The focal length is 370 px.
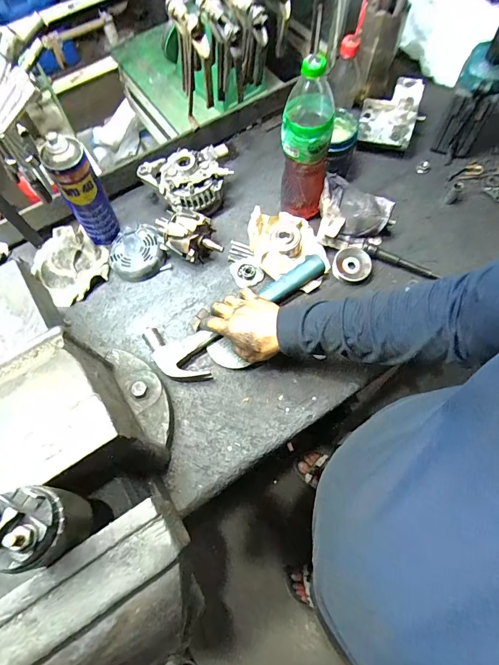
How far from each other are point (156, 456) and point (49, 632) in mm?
249

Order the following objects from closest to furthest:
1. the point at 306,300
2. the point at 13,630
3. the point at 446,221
the point at 13,630
the point at 306,300
the point at 446,221

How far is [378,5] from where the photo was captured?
667 millimetres

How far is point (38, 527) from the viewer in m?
0.243

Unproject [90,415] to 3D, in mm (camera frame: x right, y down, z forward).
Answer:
(-139, 73, 321)

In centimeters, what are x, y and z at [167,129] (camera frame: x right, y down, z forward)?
(-19.9, -49.1, 88.9)

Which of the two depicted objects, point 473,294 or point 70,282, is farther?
point 70,282

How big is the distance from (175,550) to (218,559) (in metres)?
1.022

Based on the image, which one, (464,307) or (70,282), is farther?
(70,282)

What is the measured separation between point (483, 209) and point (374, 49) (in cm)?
37.6

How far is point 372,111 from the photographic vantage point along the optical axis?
72.1cm

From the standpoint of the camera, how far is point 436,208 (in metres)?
0.733

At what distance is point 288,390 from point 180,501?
9.18 inches

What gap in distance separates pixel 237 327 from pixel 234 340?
0.022m

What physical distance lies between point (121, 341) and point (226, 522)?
2.744 ft

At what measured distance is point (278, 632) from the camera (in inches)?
42.25

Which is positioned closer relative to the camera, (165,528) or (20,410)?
(165,528)

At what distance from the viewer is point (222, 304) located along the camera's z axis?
1.894 ft

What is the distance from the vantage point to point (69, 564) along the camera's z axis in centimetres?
27.7

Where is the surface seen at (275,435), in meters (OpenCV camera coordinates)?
(0.041, 0.159, 0.569)

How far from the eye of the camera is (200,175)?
0.643 meters

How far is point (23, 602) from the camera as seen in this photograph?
26.9 centimetres

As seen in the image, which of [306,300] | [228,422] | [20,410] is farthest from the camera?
[306,300]
